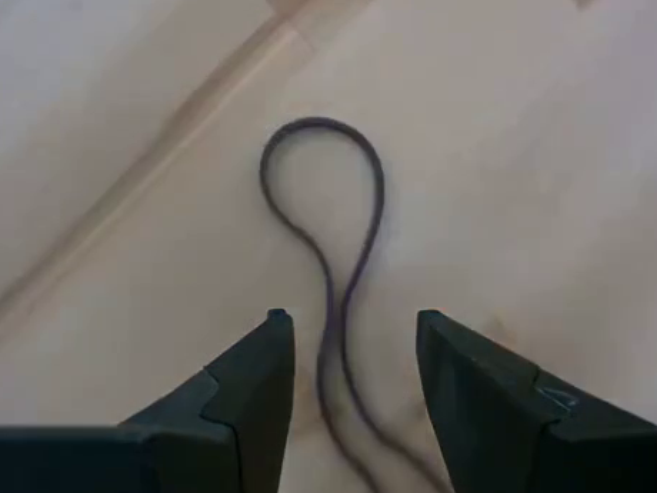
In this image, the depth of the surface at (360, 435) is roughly 5 inches.
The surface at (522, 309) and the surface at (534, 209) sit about 1 inch from each other.
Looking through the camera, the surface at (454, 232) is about 5 inches away.
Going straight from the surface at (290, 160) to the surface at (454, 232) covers 2 inches.
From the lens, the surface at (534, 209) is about 5 inches away.
